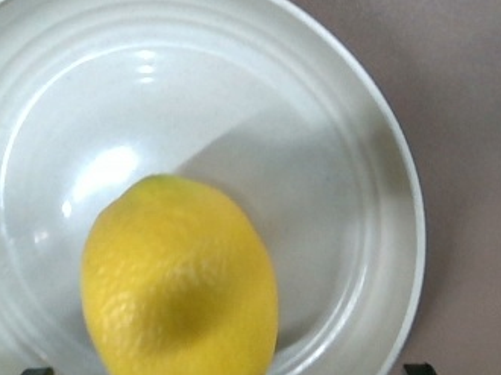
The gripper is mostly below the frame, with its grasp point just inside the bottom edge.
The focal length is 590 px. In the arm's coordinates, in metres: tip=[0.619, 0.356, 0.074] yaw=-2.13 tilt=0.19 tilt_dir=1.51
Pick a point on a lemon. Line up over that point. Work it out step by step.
Lemon: pixel (179, 298)
Spot straight below the gripper: (240, 350)
Gap right in the image ≈ -0.016 m
Gap up in the image ≈ 0.018 m
Image right, in the arm's axes = (cos(yaw), sin(yaw)) = (cos(-2.13), sin(-2.13)) = (-0.531, -0.848)
Image up, in the arm's axes = (-sin(yaw), cos(yaw)) = (0.848, -0.531)
Move = gap right × image right + gap up × image up = -0.016 × (-0.531, -0.848) + 0.018 × (0.848, -0.531) = (0.024, 0.004) m
New position = tip + move = (0.619, 0.356) + (0.024, 0.004) = (0.643, 0.360) m
Distance to move = √(0.024² + 0.004²) = 0.024 m
Already lined up (within 0.02 m)? 0.024 ≥ 0.02, so no
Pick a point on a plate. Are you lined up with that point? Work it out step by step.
Plate: pixel (111, 70)
Spot straight below the gripper: (240, 350)
Gap right in the image ≈ -0.056 m
Gap up in the image ≈ 0.080 m
Image right, in the arm's axes = (cos(yaw), sin(yaw)) = (cos(-2.13), sin(-2.13)) = (-0.531, -0.848)
Image up, in the arm's axes = (-sin(yaw), cos(yaw)) = (0.848, -0.531)
Move = gap right × image right + gap up × image up = -0.056 × (-0.531, -0.848) + 0.080 × (0.848, -0.531) = (0.098, 0.005) m
New position = tip + move = (0.619, 0.356) + (0.098, 0.005) = (0.717, 0.361) m
Distance to move = √(0.098² + 0.005²) = 0.098 m
Lined up (within 0.02 m)? 0.098 ≥ 0.02, so no
